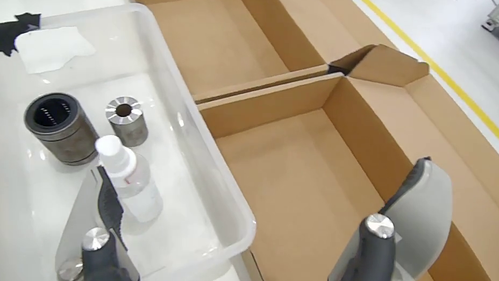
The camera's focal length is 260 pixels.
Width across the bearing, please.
2.0 in
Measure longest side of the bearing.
3.2 in
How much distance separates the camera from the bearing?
9.6 in
